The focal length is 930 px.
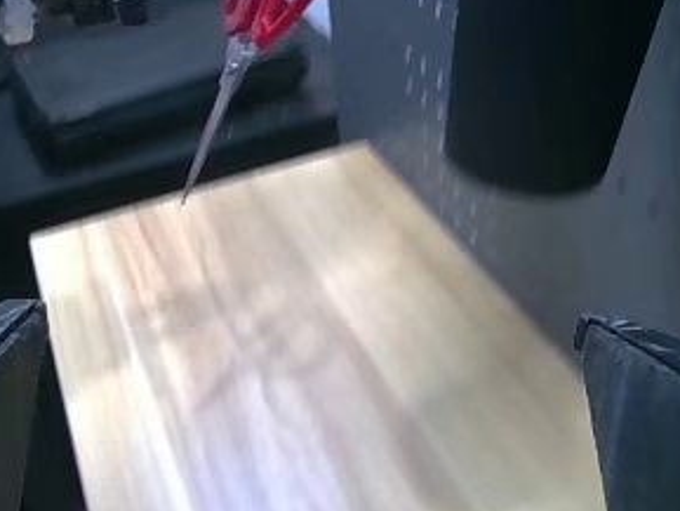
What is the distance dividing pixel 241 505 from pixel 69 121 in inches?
25.84

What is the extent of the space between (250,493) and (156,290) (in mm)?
209

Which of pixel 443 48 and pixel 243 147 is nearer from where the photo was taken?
pixel 443 48

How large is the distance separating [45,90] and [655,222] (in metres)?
0.84

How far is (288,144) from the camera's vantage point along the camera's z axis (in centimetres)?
110.9

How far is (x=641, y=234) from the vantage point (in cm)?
46.8

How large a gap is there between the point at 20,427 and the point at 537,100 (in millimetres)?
251

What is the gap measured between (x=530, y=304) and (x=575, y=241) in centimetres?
8.5

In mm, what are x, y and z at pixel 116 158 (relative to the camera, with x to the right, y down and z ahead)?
(-254, -110, 1042)

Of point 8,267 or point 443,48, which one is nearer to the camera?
point 443,48

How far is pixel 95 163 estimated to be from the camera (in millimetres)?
1033

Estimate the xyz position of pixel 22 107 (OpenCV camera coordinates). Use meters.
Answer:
(-0.392, -0.184, 1.124)

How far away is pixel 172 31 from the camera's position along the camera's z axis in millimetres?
1223

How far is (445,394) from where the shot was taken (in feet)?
1.83

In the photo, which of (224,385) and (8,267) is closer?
(224,385)

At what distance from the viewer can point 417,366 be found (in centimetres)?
58.0

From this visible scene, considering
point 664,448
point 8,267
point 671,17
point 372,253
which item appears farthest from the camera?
point 8,267

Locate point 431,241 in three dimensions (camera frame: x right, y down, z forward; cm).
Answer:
(6.5, -1.0, 69.1)

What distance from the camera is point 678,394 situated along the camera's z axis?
105 mm

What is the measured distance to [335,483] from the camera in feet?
1.66

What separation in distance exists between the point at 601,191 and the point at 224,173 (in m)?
0.66

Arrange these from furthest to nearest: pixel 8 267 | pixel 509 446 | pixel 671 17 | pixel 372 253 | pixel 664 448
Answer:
pixel 8 267 > pixel 372 253 > pixel 509 446 > pixel 671 17 > pixel 664 448

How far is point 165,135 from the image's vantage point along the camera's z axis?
108.0 centimetres
